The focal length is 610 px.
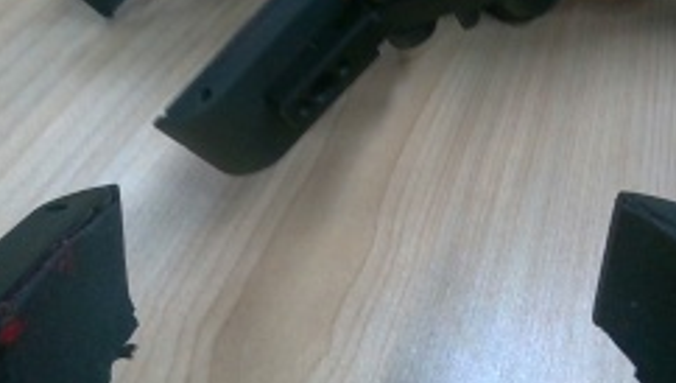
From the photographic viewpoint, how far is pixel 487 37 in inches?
8.14

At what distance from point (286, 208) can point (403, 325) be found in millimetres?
40

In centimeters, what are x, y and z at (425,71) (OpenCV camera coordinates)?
(2.7, -3.7, 19.1)

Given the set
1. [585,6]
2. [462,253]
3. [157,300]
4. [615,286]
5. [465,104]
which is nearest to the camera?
[615,286]

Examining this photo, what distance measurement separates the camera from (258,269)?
139 millimetres

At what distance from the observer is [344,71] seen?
0.370 ft

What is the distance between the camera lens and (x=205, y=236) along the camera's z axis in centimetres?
14.2

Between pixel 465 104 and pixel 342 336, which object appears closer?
pixel 342 336

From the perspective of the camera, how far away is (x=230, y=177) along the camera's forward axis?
0.502ft

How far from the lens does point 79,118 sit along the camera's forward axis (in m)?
0.15

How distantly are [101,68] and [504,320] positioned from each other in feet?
0.41

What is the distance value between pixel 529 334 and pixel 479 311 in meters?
0.01

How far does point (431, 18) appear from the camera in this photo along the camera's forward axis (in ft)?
0.35

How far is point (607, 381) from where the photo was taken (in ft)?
0.46

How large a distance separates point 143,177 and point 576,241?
0.11m

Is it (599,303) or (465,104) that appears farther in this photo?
(465,104)

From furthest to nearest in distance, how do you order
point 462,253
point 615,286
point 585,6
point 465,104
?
point 585,6, point 465,104, point 462,253, point 615,286

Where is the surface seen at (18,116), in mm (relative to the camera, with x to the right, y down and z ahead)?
(-82, -19, 152)

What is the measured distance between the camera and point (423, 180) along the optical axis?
0.540 feet

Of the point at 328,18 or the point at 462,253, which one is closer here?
the point at 328,18

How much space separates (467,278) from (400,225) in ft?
0.07

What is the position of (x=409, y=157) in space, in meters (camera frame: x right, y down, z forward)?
(0.019, -0.009, 0.169)

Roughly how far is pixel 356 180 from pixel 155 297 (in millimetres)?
60
